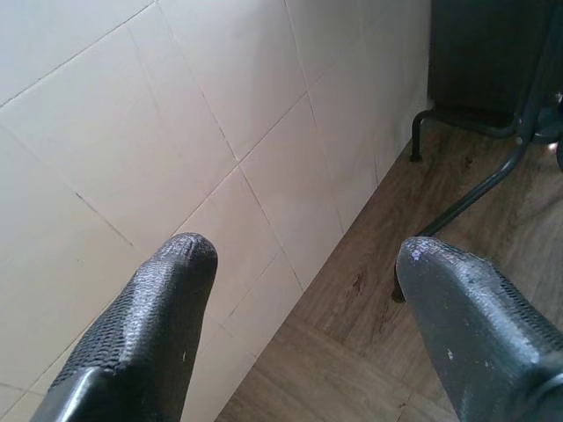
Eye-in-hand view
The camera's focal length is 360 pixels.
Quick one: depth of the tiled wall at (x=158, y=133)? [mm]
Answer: 427 mm
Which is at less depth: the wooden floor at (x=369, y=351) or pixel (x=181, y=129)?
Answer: Pixel (x=181, y=129)
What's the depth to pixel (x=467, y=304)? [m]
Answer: 0.068 m
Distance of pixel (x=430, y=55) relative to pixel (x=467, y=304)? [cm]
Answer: 109.7 cm
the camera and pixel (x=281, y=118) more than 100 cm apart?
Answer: No
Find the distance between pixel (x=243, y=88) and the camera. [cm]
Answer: 50.2 cm
